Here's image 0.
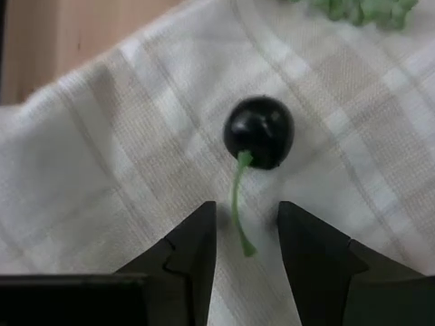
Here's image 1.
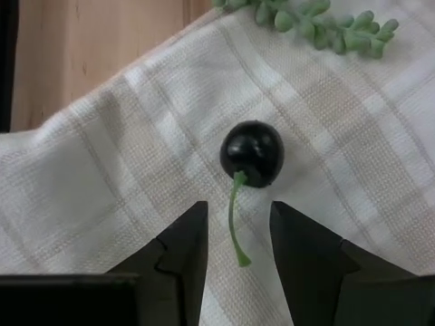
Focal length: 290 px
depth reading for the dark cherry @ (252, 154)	10.6 cm
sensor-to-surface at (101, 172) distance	11.9 cm
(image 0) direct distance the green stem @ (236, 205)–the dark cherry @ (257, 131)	2.8 cm
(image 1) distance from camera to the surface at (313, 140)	12.3 cm
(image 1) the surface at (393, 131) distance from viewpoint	12.3 cm
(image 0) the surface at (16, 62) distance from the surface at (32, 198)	7.3 cm
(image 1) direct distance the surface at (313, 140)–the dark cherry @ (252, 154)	3.3 cm
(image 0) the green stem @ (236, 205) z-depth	10.6 cm
